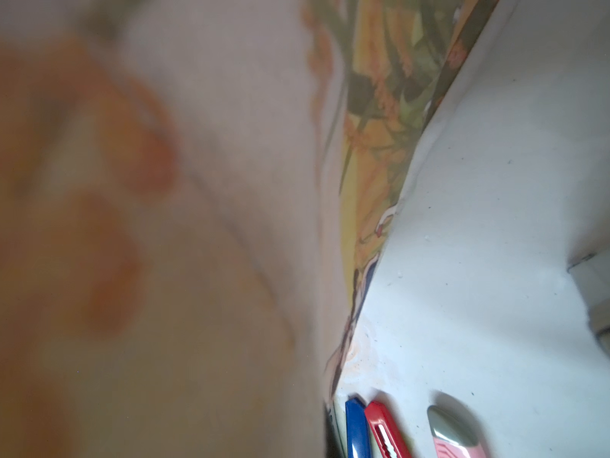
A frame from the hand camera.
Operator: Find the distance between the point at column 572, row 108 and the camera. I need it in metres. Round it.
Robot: Roughly 0.16m.
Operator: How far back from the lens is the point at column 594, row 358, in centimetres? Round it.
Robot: Roughly 15cm.
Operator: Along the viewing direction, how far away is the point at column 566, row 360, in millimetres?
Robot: Roughly 163mm.
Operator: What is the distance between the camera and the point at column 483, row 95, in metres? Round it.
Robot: Roughly 0.19m.
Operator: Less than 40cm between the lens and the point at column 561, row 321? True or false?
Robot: True.
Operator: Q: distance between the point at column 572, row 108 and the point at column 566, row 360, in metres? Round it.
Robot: Roughly 0.15m.
